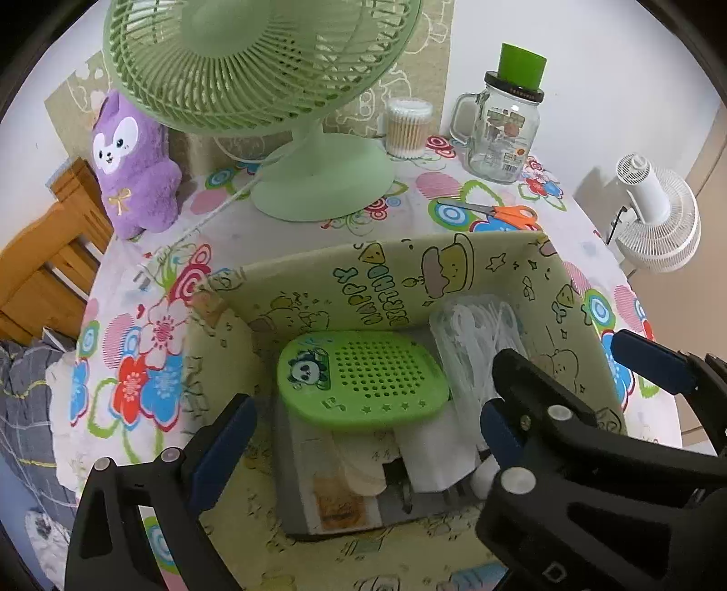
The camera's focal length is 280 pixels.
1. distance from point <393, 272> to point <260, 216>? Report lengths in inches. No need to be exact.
8 inches
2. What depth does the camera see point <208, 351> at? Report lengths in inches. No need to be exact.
5 inches
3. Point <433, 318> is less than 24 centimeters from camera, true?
Yes
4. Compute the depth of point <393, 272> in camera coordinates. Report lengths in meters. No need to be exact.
0.14 meters
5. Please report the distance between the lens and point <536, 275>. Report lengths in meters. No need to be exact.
0.14 meters
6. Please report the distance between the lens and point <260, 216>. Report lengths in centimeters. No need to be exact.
28 centimeters
